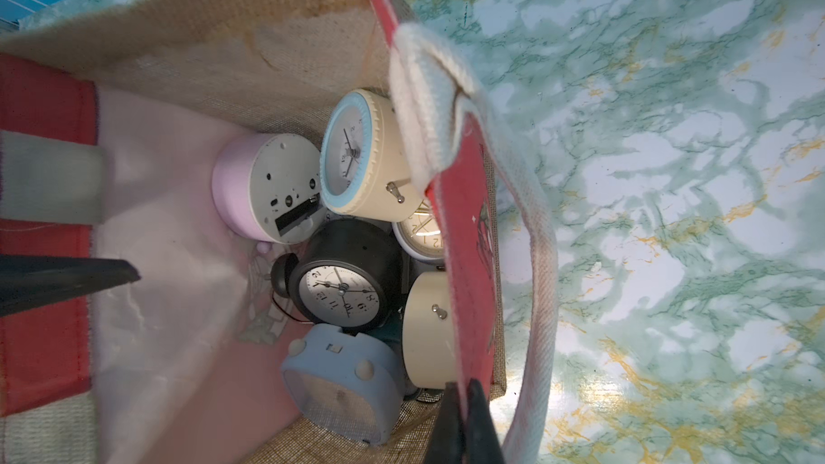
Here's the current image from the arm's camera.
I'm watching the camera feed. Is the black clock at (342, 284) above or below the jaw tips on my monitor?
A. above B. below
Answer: A.
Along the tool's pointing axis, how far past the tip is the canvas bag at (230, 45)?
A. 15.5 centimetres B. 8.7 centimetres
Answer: B.
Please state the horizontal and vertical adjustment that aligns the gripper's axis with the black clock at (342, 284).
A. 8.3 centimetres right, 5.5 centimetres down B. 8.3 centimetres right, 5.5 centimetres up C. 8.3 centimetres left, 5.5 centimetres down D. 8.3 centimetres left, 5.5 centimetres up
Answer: C.
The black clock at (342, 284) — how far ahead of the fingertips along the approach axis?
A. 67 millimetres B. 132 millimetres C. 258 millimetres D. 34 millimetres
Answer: B.
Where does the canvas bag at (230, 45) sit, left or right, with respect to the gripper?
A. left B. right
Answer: A.
